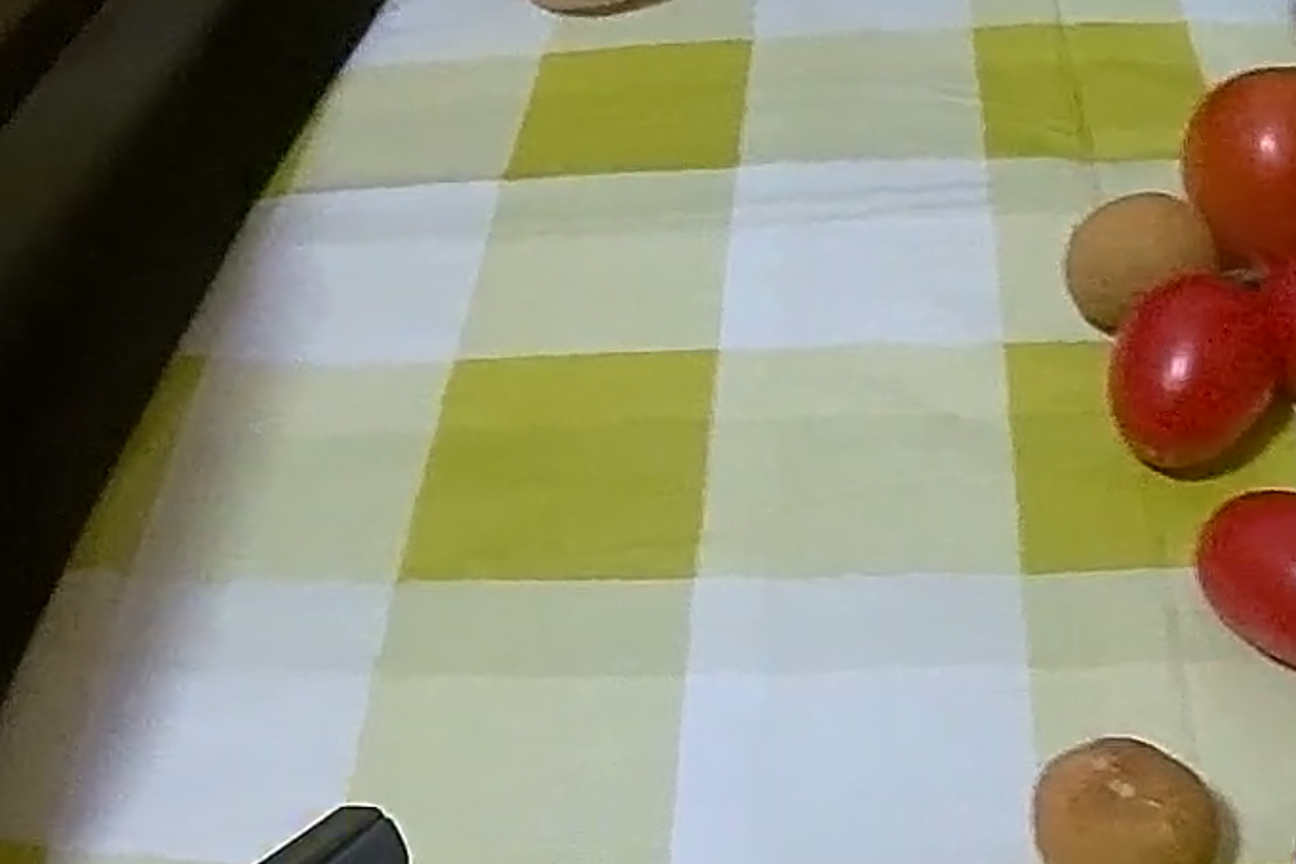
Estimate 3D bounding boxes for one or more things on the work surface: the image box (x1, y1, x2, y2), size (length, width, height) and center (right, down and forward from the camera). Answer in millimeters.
1. red tomato: [1108, 274, 1277, 470], [29, 26, 26], [96, -8, 239] mm

